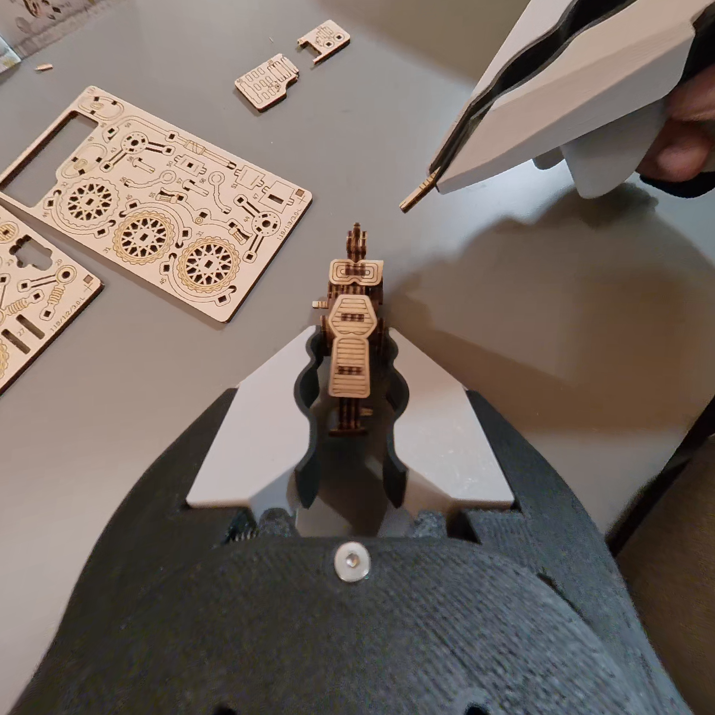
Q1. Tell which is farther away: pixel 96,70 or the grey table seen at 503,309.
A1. Pixel 96,70, by depth.

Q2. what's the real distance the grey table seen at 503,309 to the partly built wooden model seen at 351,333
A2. That's roughly 9.3 cm.

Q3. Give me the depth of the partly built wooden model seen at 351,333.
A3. Maybe 11.8 cm.

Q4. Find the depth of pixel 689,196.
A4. Depth: 15.9 cm.

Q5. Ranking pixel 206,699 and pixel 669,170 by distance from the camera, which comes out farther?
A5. Pixel 669,170 is more distant.

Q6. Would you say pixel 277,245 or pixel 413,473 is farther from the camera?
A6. Pixel 277,245 is further.

